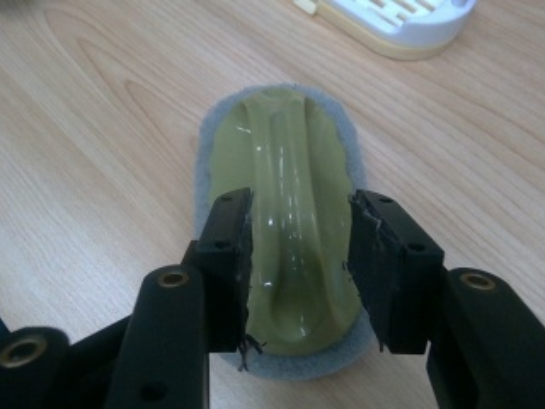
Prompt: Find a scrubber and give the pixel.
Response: [285, 212]

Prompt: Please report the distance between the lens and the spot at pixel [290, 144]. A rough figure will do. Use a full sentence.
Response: The camera's distance to the spot at pixel [290, 144] comes out to 15cm.

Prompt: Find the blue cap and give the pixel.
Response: I can't spot any blue cap.

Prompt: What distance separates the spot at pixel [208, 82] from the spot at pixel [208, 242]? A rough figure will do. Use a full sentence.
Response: The Euclidean distance from the spot at pixel [208, 82] to the spot at pixel [208, 242] measures 16cm.

